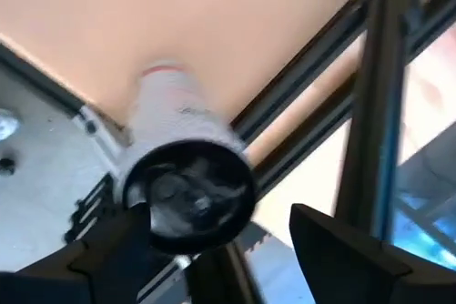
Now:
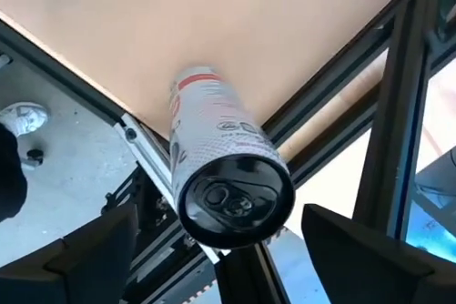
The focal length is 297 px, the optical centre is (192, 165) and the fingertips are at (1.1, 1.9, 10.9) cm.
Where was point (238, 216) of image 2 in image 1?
[195, 215]
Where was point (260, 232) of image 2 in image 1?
[222, 233]
